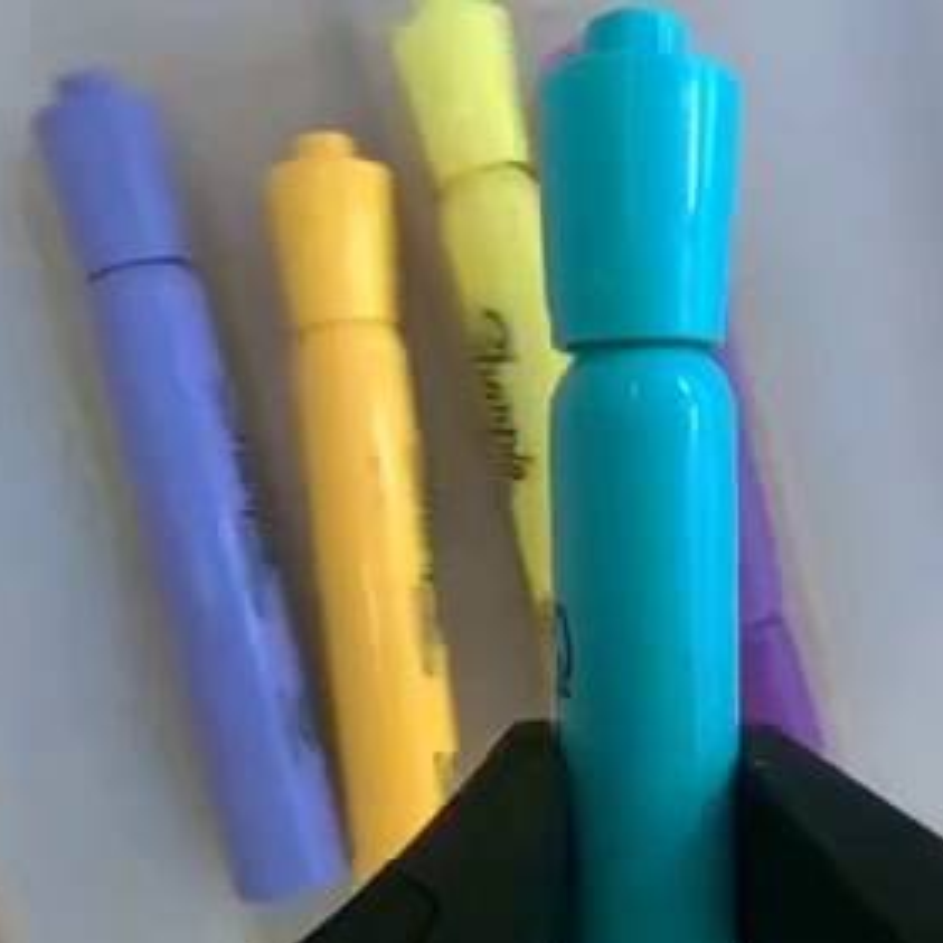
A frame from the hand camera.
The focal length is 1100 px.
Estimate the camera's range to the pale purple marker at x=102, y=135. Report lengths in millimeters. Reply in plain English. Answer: The depth at the pale purple marker at x=102, y=135 is 157 mm.
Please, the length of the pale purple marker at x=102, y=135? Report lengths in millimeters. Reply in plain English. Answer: Lengthwise, the pale purple marker at x=102, y=135 comes in at around 124 mm.
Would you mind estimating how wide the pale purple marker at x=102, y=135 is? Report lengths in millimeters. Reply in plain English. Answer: To grasp the pale purple marker at x=102, y=135, the gripper must open about 17 mm.
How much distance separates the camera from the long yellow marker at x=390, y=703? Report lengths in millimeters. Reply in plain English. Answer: The camera sees the long yellow marker at x=390, y=703 at a depth of 169 mm.
